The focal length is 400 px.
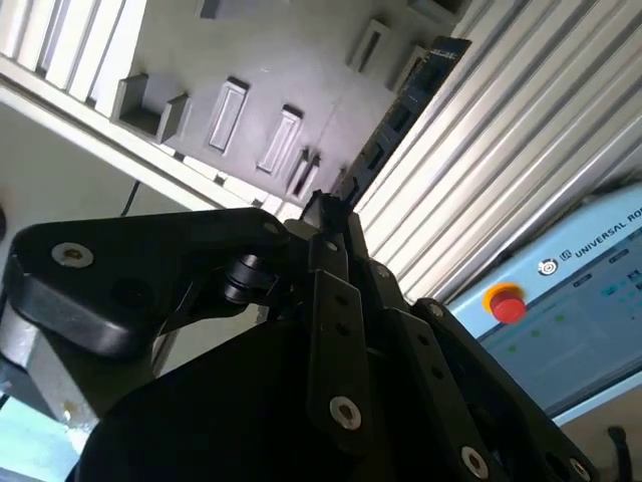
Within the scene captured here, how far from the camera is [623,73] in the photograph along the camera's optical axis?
1.012 ft

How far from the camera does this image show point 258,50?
0.976ft

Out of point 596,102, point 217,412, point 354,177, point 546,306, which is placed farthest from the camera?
point 546,306

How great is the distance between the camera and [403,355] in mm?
85

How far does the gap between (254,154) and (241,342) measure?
27.6cm

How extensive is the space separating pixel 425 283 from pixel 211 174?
23.5 centimetres

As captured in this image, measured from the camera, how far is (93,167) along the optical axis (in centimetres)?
35.3

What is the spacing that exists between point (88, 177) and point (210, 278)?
322 millimetres

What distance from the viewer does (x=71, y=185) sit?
361 millimetres

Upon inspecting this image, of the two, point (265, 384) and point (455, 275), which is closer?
point (265, 384)

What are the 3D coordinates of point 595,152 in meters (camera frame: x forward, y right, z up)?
(0.338, 0.237, 0.076)

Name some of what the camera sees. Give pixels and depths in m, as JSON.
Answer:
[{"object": "red button", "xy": [507, 304], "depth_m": 0.354}, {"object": "ram", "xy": [401, 111], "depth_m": 0.145}, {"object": "grey tray", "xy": [252, 60], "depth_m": 0.300}]

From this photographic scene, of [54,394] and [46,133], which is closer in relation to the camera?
[54,394]

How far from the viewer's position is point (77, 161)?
0.350 m

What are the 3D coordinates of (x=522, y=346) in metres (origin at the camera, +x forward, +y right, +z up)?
(0.406, 0.208, -0.110)

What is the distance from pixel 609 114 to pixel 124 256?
38.6cm

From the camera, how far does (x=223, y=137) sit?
32.5cm

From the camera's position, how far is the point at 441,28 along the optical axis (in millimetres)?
288
